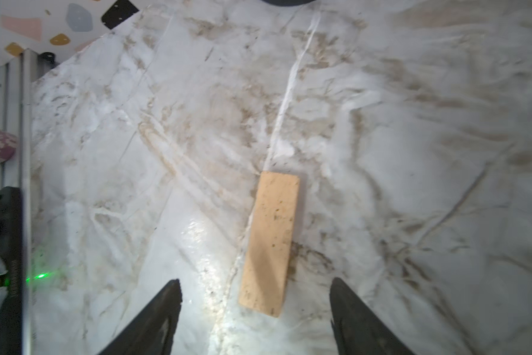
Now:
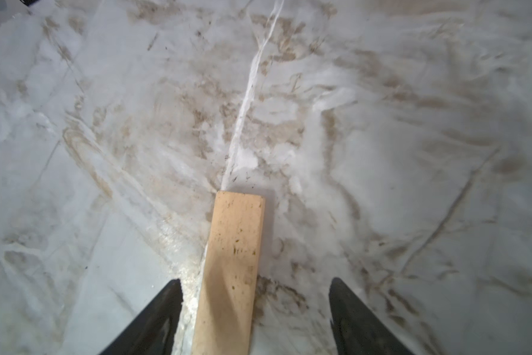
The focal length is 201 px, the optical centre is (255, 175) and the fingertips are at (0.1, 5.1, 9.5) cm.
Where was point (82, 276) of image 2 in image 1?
[152, 235]
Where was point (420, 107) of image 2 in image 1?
[440, 107]
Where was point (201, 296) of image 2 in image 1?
[245, 254]
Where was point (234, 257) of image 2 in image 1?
[275, 222]
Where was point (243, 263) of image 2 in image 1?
[282, 227]
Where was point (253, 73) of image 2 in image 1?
[292, 78]
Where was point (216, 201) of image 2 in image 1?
[260, 179]
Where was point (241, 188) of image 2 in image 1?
[280, 171]
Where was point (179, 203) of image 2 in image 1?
[228, 181]
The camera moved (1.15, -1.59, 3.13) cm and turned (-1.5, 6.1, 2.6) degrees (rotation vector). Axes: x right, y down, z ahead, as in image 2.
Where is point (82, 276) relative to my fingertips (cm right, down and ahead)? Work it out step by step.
In image 1: (152, 235)
Lens distortion: small
Corrected for the turn = (152, 235) rotated by (1.5, -6.1, -2.6) degrees = (127, 238)
Parallax in x = 127 - 82 = 45 px
Pixels from centre = 127 - 255 = -128 px
Depth = (focal length · move right - pixels from centre · move ahead) / parallax = (201 · 1.15 - (-128) · 3.13) / 45 = (231.15 - (-400.64)) / 45 = 631.79 / 45 = 14.0 cm
Right of the camera ≈ -12.1 cm
Down from the camera ≈ 6.6 cm
From the fingertips = (right, down, depth) - fingertips = (-12.1, 6.6, 14.0) - (0.1, 5.1, 9.5) = (-12.2, 1.5, 4.5) cm
Would closing now pinch that exact spot? no
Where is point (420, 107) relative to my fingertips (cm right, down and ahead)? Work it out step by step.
In image 1: (440, 107)
Lens distortion: small
Corrected for the turn = (440, 107) rotated by (1.5, -6.1, -2.6) degrees = (402, 100)
Parallax in x = 402 - 420 = -18 px
Pixels from centre = 402 - 255 = 147 px
Depth = (focal length · move right - pixels from centre · move ahead) / parallax = (201 · 1.15 - 147 · 3.13) / (-18) = (231.15 - 460.11) / (-18) = -228.96 / (-18) = 12.7 cm
Right of the camera ≈ 10.5 cm
Down from the camera ≈ -4.0 cm
From the fingertips = (right, down, depth) - fingertips = (10.5, -4.0, 12.7) - (0.1, 5.1, 9.5) = (10.4, -9.1, 3.2) cm
Would closing now pinch that exact spot? no
